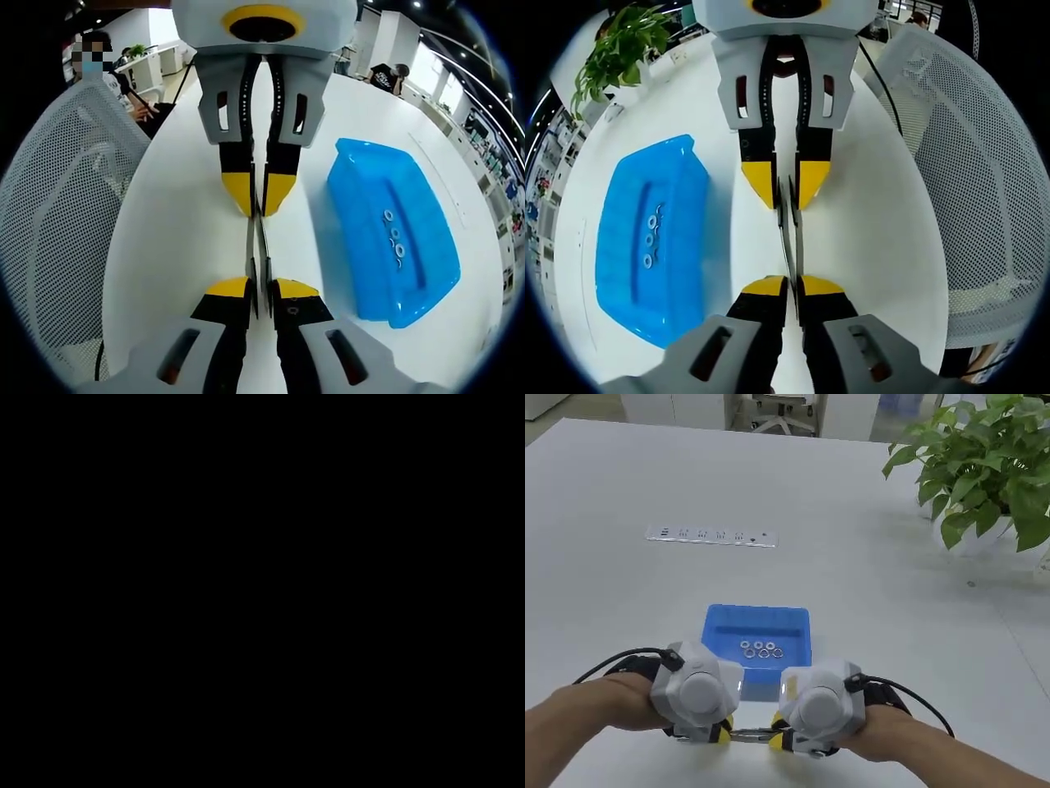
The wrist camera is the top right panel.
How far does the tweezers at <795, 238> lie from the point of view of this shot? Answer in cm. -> 14 centimeters.
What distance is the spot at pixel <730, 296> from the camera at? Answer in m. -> 0.12 meters.
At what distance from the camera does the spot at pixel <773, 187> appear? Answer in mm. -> 122 millimeters.
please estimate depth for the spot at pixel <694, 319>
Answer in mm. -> 92 millimeters.
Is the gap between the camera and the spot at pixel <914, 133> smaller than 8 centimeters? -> No.
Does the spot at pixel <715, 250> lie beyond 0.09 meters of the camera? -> Yes.
